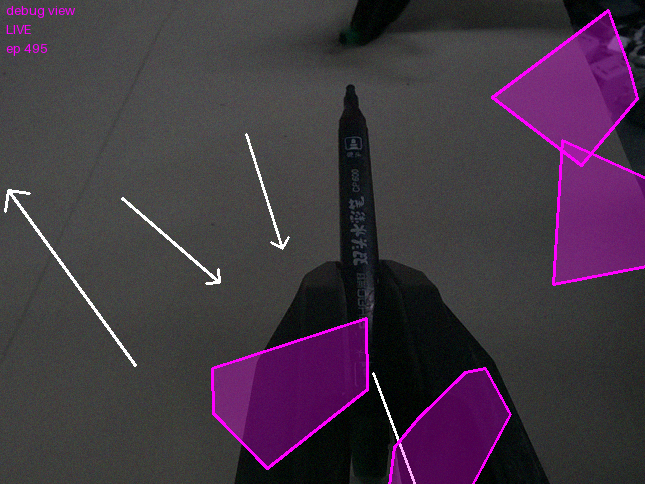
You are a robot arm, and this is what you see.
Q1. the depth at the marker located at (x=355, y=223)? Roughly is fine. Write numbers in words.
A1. Ninety-six millimetres

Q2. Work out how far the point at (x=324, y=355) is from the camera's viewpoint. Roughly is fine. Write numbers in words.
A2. Sixty-two millimetres

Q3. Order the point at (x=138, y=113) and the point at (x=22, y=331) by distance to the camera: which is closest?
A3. The point at (x=22, y=331)

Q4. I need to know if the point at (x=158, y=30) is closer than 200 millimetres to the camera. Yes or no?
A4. No

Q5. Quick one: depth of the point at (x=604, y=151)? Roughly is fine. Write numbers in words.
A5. Two hundred sixty-four millimetres

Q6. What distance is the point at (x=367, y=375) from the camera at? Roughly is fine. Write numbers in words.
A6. Seventy-seven millimetres

